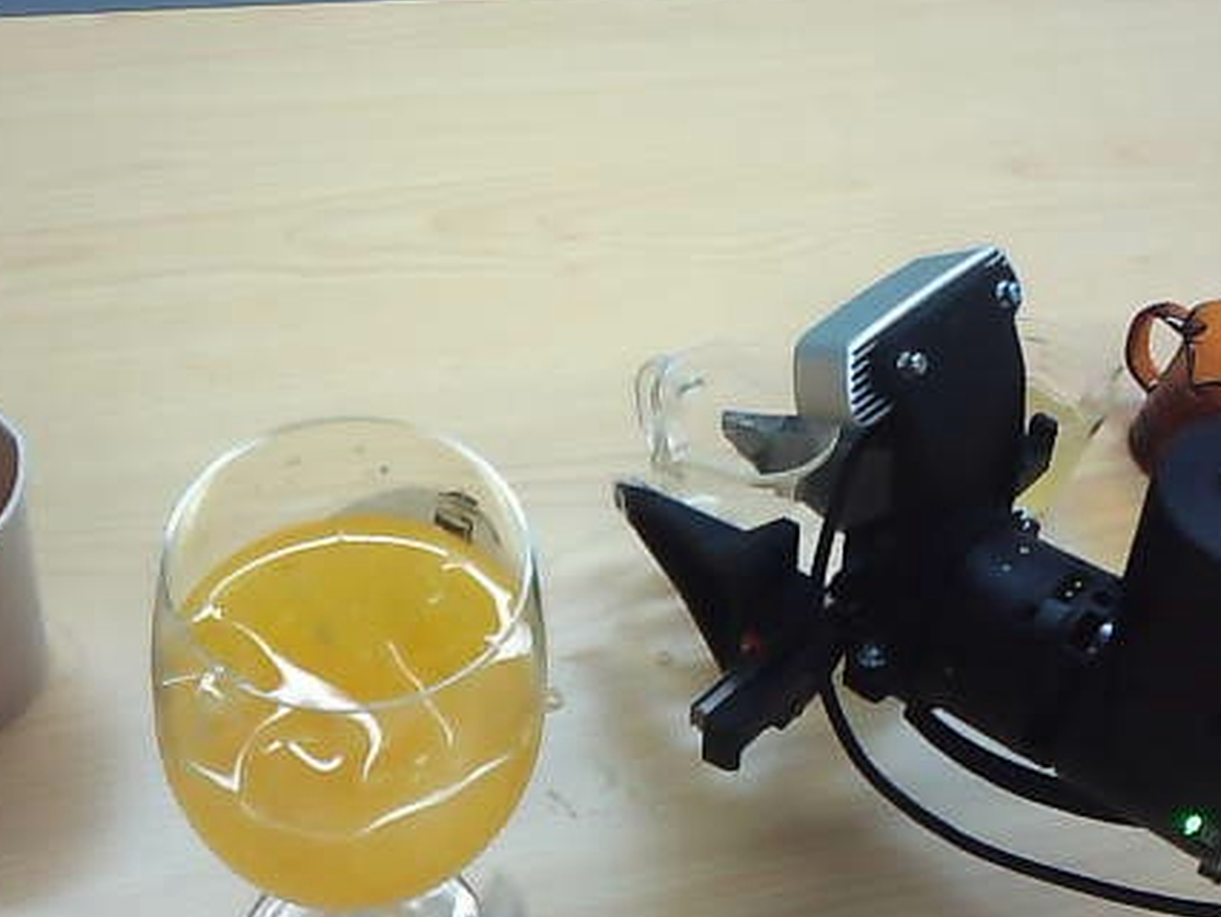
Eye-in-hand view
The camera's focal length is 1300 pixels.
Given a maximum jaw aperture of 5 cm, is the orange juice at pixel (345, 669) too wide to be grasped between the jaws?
Yep
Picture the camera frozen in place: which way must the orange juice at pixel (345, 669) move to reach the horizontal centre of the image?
Right
